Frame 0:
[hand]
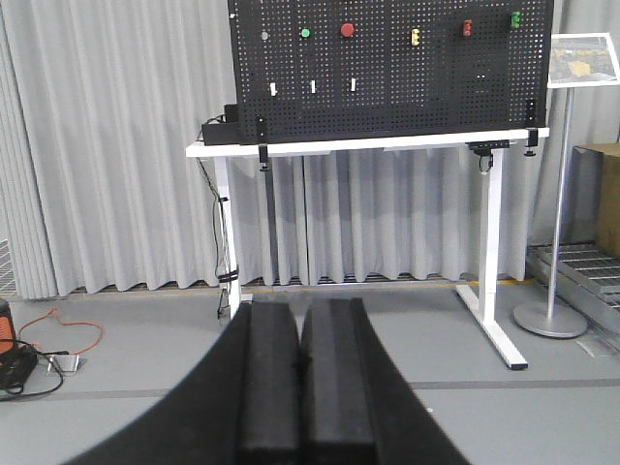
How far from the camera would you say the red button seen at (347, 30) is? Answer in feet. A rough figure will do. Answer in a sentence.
I'd estimate 5 feet.
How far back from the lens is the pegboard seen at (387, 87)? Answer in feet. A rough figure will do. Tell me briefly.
Around 5 feet.
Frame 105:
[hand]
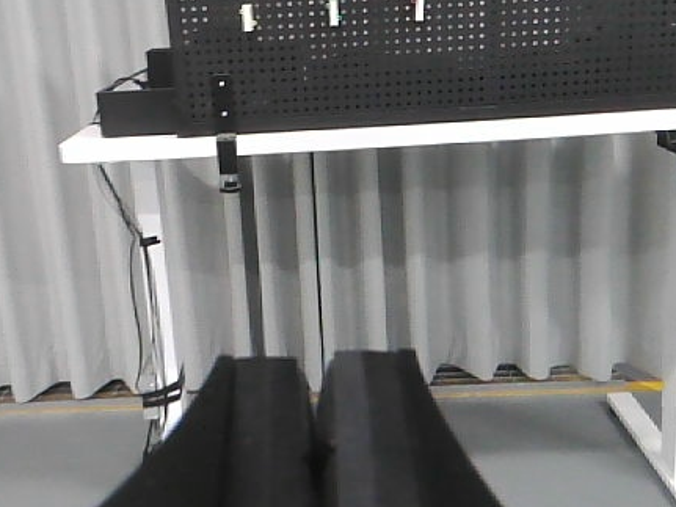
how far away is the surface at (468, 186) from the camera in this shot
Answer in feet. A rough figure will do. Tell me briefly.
Roughly 6 feet.
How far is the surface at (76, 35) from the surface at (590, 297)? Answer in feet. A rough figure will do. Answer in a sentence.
My estimate is 5 feet.
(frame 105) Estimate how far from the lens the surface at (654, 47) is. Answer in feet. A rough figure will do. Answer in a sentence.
It's 4 feet away.
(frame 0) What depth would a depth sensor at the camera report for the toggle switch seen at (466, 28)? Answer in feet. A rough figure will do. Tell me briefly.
About 5 feet.
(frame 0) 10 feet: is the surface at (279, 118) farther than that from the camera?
No
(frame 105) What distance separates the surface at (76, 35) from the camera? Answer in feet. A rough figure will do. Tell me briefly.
Around 6 feet.
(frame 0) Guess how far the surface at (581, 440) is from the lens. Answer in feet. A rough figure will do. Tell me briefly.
Roughly 4 feet.
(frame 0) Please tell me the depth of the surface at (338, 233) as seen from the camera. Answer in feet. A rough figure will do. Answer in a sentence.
Its depth is about 8 feet.
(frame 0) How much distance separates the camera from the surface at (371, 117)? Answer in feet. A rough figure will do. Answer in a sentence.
The surface at (371, 117) sits about 5 feet away.
